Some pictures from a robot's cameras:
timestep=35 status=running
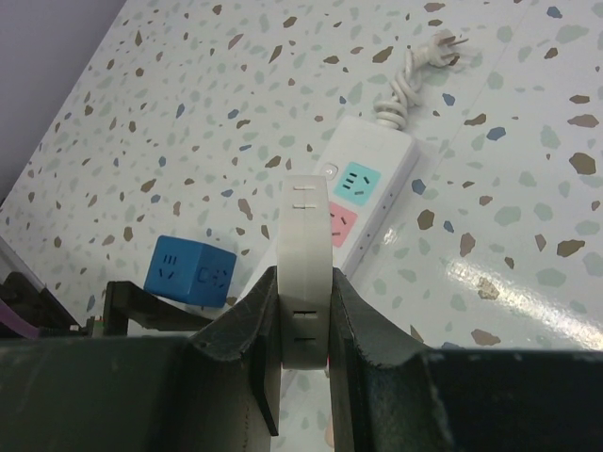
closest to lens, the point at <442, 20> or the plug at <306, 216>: the plug at <306, 216>
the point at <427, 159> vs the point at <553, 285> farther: the point at <427, 159>
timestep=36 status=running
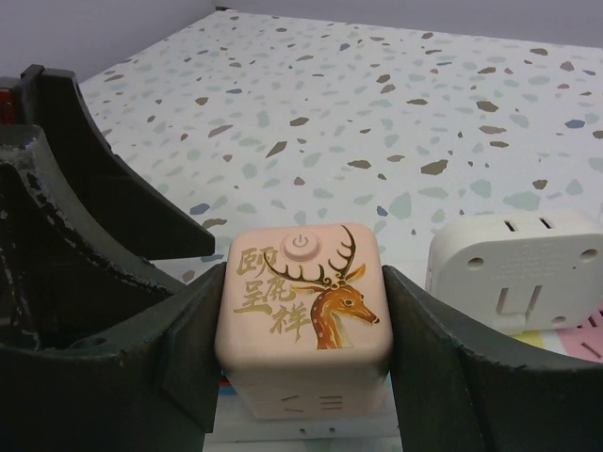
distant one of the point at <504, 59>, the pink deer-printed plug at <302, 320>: the point at <504, 59>
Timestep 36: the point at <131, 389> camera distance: 0.068 m
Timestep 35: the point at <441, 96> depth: 0.357 m
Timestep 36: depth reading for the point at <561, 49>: 0.346 m
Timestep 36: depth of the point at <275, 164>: 0.289 m
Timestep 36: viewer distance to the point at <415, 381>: 0.100 m
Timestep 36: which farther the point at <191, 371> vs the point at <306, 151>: the point at <306, 151>
